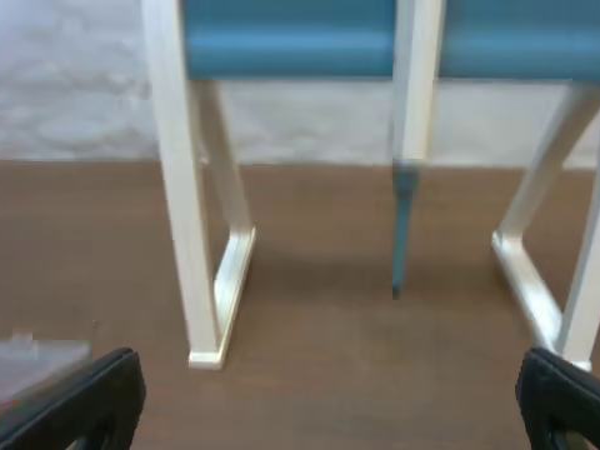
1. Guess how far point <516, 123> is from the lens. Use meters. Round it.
0.53 m
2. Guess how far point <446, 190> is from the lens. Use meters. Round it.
0.52 m
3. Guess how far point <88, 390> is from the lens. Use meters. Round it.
0.08 m
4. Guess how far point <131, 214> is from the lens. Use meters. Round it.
0.51 m
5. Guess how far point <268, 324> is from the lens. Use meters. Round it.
0.36 m
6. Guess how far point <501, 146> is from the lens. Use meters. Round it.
0.55 m
